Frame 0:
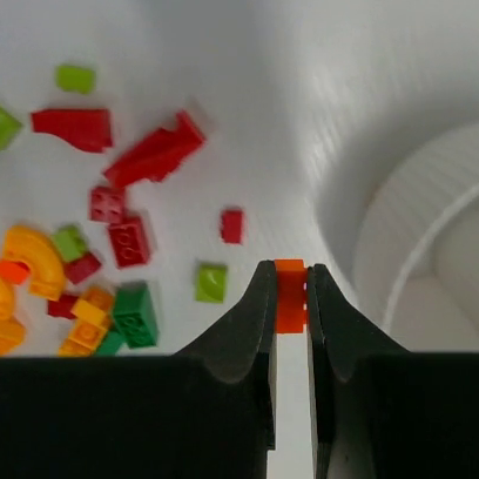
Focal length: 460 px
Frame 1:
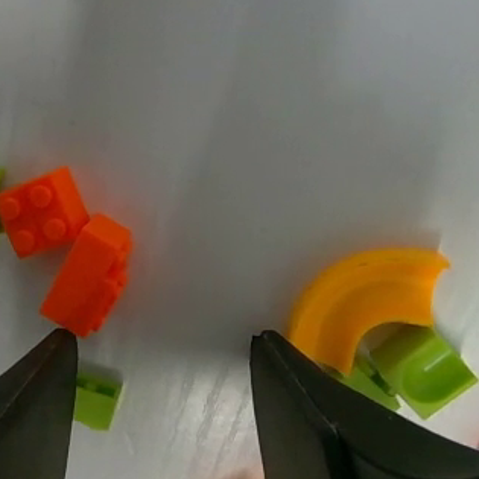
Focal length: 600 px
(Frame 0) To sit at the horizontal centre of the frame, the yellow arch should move right.
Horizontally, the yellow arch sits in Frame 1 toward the right.
